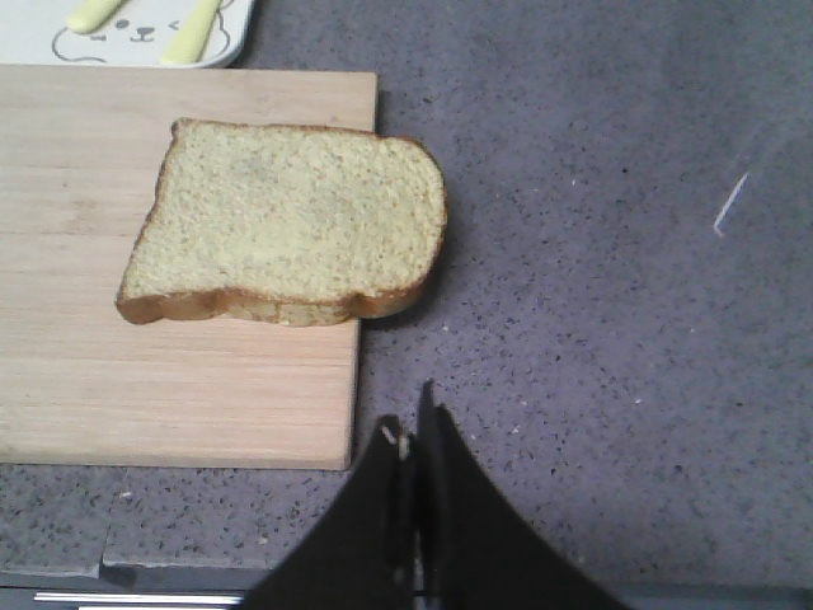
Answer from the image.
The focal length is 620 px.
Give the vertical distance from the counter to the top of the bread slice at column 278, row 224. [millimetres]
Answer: 34 mm
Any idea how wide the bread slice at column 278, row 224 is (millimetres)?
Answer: 139 mm
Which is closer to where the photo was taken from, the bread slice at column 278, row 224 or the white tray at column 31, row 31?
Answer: The bread slice
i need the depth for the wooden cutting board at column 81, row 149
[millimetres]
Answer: 342 mm
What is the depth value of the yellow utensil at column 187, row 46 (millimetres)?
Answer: 403 mm
